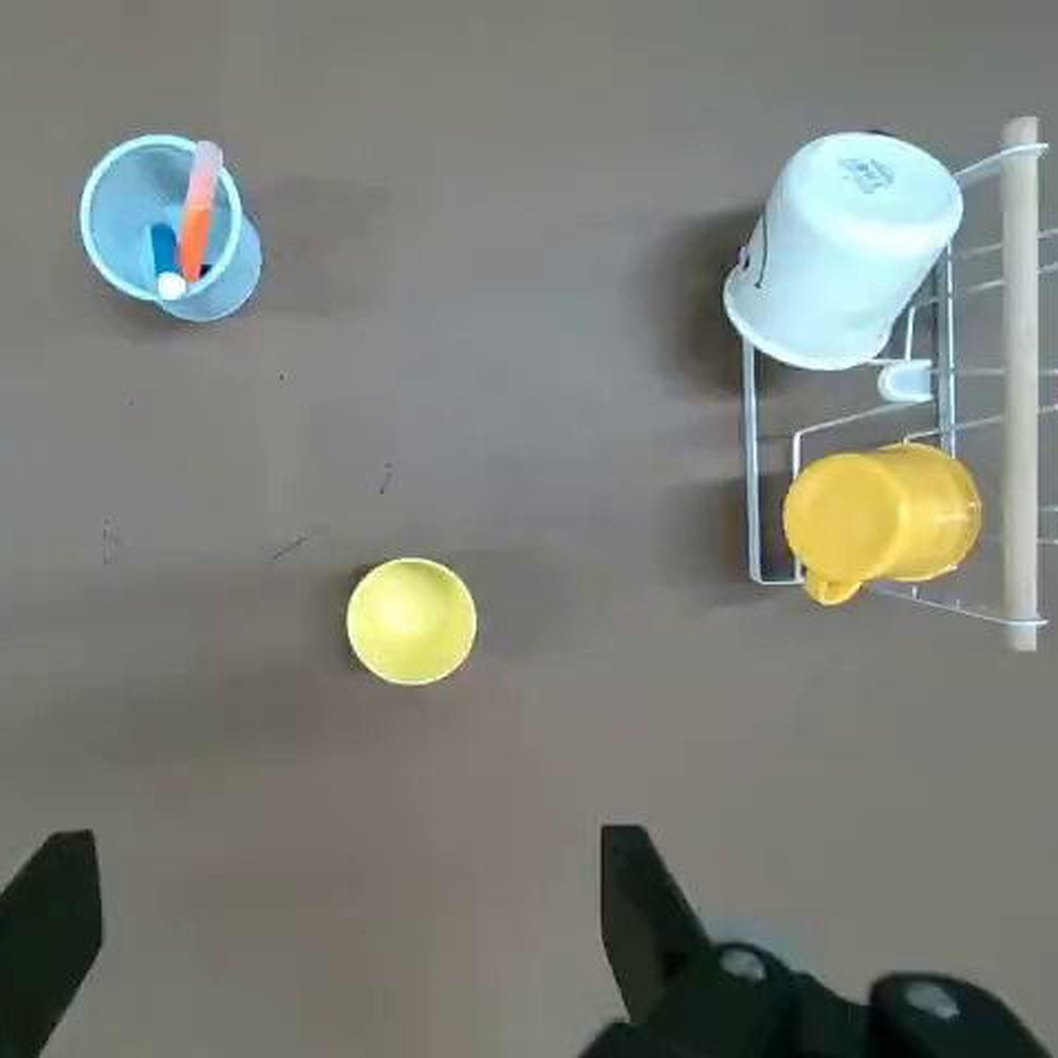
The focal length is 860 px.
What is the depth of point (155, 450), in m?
0.579
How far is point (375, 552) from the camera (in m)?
0.583
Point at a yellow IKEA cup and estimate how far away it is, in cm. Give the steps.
Position in the image: (411, 618)
Edges: (344, 622), (477, 622)
Apparent size = 477 - 344 = 133 px
Physical size ≈ 8.0 cm
Depth = focal length × physical size / apparent size = 860 × 8.0 / 133 = 51.7 cm
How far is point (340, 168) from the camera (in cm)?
55.7
